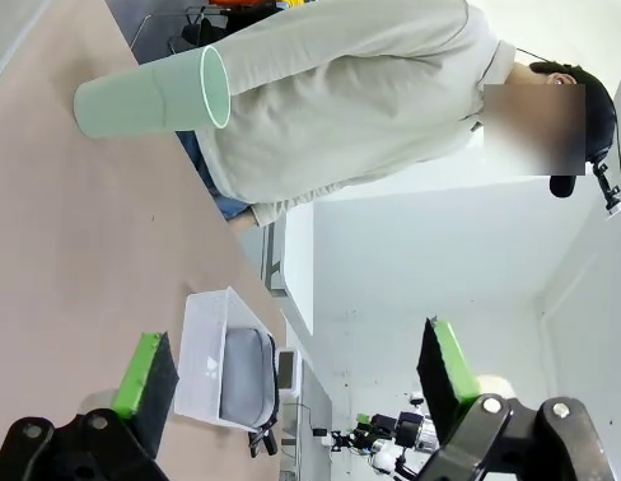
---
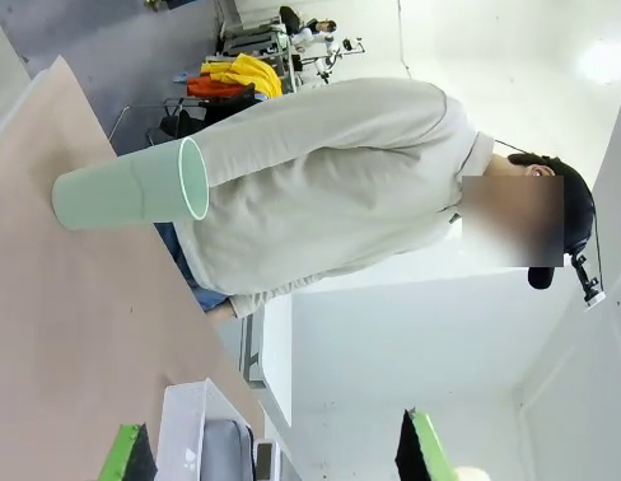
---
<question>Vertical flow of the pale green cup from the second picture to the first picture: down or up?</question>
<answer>Up.</answer>
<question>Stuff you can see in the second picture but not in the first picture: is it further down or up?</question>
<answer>Up.</answer>
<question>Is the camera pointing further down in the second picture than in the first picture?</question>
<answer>No.</answer>
